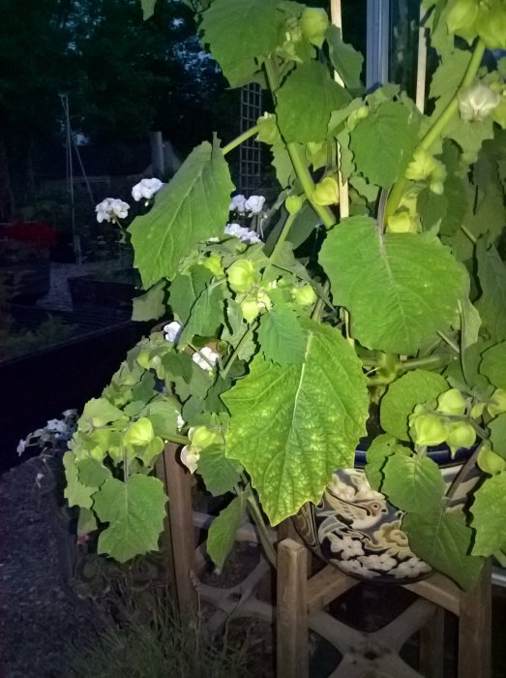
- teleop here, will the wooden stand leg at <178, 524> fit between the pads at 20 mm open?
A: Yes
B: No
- B
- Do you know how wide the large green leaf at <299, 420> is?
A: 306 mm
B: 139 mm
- B
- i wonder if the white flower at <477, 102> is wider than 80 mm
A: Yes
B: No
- B
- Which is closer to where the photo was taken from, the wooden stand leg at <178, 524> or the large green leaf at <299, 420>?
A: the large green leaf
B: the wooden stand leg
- A
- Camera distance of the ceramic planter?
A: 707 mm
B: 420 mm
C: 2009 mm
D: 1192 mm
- D
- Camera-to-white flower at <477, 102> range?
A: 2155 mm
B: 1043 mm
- B
